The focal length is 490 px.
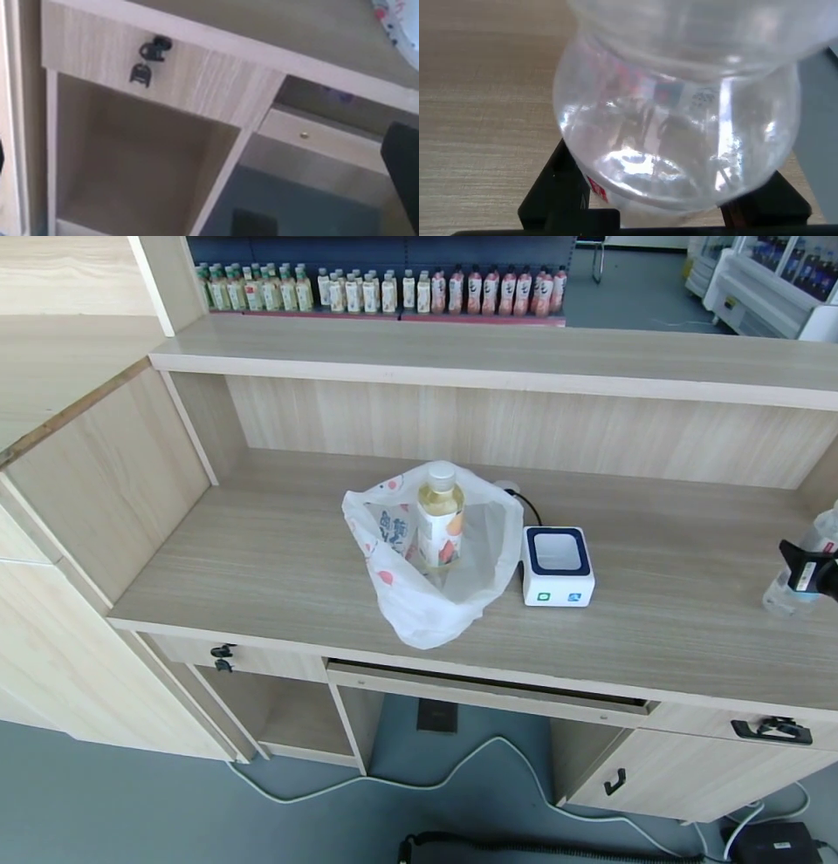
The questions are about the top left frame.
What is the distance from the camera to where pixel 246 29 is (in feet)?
1.777

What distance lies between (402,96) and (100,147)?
0.714m

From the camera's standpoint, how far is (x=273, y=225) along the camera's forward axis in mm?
1232

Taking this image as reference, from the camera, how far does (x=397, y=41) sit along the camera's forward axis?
580mm

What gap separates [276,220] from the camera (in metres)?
1.248

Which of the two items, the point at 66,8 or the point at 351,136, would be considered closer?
the point at 66,8

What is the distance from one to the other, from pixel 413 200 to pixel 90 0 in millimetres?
458

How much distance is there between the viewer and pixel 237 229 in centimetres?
119.5

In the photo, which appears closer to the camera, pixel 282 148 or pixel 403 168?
pixel 403 168

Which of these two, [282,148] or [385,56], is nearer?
[385,56]

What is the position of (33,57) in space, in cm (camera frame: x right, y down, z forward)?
(-23.6, -8.1, 64.3)

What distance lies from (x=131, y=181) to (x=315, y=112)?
548 mm

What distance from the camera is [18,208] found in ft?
2.834

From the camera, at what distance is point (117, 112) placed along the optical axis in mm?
1183

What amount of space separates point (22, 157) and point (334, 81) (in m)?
0.489

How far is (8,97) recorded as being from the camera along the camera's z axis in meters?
0.652

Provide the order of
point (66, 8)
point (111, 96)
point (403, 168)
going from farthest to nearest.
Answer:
point (111, 96) > point (66, 8) > point (403, 168)

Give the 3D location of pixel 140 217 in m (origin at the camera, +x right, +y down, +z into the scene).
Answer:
(-0.145, 0.210, 1.011)

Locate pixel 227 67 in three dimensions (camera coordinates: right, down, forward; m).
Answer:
(0.018, -0.055, 0.577)

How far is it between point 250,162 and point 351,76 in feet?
2.522

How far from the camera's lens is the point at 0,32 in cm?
57.1

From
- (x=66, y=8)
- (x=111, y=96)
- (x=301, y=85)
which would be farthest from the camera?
(x=111, y=96)

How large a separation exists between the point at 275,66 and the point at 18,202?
555 millimetres
